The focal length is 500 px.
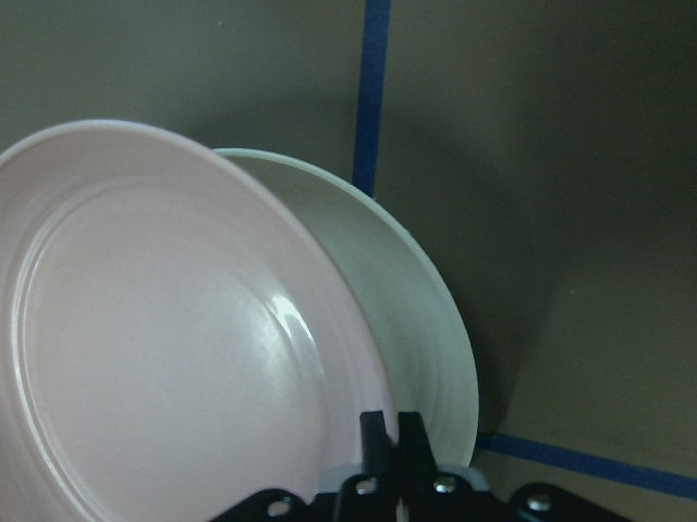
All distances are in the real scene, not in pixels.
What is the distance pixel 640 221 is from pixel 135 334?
194mm

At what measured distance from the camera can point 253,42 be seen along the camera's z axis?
0.214m

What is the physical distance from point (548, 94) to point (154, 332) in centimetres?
17.1

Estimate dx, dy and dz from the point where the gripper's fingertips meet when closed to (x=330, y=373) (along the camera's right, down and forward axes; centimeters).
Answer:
(-2.0, -2.0, 1.1)

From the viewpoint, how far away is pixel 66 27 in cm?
24.1

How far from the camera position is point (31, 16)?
246 millimetres

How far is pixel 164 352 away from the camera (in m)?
0.192

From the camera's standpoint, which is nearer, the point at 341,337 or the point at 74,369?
the point at 341,337

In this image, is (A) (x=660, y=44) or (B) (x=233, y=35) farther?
(B) (x=233, y=35)

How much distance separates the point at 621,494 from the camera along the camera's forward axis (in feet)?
0.693

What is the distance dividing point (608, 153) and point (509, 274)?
0.057m

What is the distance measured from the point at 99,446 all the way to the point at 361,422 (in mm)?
120

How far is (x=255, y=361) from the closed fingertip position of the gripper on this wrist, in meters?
0.057

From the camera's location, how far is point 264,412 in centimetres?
18.6

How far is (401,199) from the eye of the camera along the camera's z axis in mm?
210

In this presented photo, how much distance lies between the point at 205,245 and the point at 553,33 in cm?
14.5

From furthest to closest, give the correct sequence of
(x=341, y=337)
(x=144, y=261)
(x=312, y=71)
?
(x=312, y=71)
(x=144, y=261)
(x=341, y=337)

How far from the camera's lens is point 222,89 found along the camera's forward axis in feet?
0.733

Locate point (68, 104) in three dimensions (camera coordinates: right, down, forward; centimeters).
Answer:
(-14.1, -7.9, 25.2)

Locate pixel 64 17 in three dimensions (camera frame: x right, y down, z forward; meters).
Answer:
(-0.137, -0.117, 0.240)

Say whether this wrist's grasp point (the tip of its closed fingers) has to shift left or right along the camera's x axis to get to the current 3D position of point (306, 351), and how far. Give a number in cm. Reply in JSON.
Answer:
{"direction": "left", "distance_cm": 2.8}

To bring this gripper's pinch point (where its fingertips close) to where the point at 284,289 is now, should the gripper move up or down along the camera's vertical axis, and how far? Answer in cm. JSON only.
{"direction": "up", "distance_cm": 4.8}

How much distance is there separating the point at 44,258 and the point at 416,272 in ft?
0.476

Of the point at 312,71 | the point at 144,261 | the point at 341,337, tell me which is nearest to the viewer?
the point at 341,337

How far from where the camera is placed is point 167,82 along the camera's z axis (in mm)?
231

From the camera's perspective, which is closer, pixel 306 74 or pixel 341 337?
pixel 341 337

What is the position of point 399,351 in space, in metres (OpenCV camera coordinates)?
(0.021, 0.038, 0.219)
